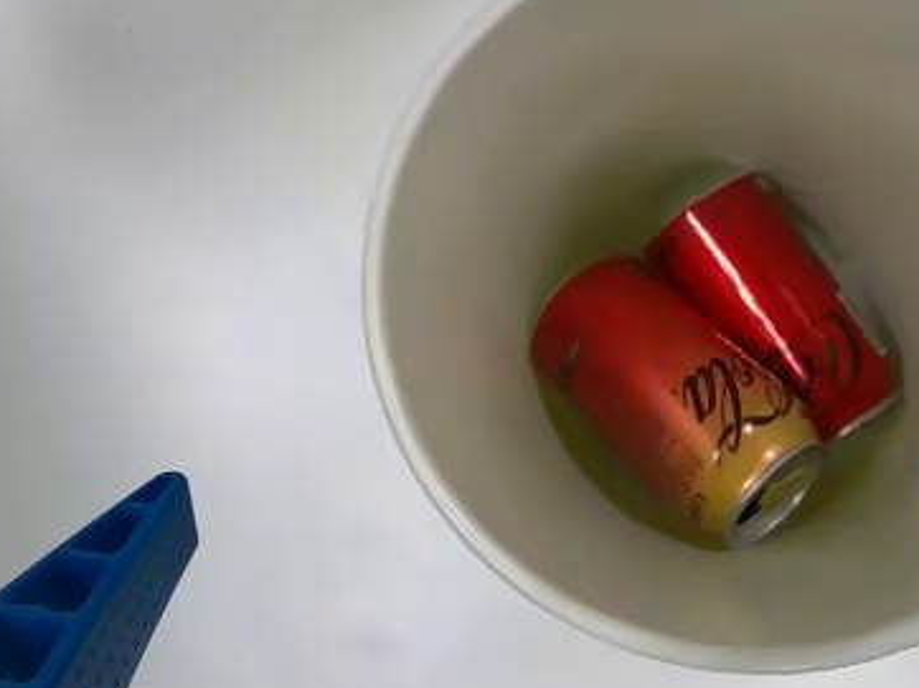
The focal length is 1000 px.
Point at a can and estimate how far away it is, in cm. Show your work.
Pixel: (704, 430)
Endpoints: (563, 286), (791, 514)
Span in the image = √((791 − 563)² + (514 − 286)²) = 322 px
True span ≈ 12.5 cm
Distance from the camera = focal length × true span ÷ span in the image = 1000 × 12.5 ÷ 322 = 38.8 cm
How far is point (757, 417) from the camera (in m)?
0.354
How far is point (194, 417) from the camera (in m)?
0.517
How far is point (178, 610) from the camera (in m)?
0.488
